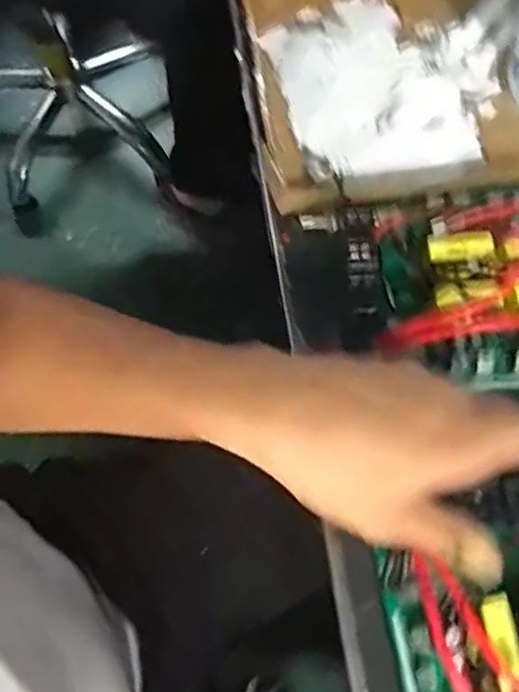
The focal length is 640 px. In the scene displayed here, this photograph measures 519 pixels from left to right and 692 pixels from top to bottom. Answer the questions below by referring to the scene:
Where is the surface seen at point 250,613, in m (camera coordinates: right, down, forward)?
(-0.005, 0.230, 0.585)

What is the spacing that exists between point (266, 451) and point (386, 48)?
0.361 meters

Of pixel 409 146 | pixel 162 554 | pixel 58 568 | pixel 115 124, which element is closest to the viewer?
pixel 409 146

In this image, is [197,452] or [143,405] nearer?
[143,405]

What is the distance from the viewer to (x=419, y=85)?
0.464 m

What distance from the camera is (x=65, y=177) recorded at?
128.9 centimetres

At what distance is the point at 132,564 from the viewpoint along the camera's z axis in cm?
59.4

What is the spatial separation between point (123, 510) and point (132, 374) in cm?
34.8

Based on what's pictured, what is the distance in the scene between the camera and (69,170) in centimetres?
128.2

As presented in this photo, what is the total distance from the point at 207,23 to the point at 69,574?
996 millimetres

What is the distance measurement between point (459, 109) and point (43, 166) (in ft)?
3.343

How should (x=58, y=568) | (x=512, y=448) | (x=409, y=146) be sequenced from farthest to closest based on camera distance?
(x=58, y=568), (x=409, y=146), (x=512, y=448)

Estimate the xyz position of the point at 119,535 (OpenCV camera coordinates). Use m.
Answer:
(-0.121, 0.165, 0.601)

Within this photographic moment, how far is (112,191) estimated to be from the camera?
1264 mm

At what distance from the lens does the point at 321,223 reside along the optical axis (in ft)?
1.390

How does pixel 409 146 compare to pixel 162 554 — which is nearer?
pixel 409 146

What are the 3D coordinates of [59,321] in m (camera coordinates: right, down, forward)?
(-0.090, -0.012, 0.305)

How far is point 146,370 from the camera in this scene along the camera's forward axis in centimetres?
29.2

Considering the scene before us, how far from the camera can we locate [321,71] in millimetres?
476

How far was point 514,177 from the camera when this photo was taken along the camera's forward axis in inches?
17.04

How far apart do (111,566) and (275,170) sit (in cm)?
38.0

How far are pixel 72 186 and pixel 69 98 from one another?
0.543 ft

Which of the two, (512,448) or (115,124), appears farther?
(115,124)
